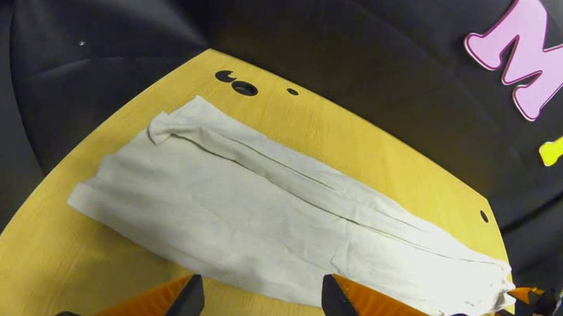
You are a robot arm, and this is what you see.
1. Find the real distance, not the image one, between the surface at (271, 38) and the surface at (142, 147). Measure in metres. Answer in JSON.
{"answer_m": 0.39}
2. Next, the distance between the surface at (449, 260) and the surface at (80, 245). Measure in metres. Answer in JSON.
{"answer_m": 0.57}
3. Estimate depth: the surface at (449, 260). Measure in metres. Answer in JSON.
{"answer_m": 0.37}
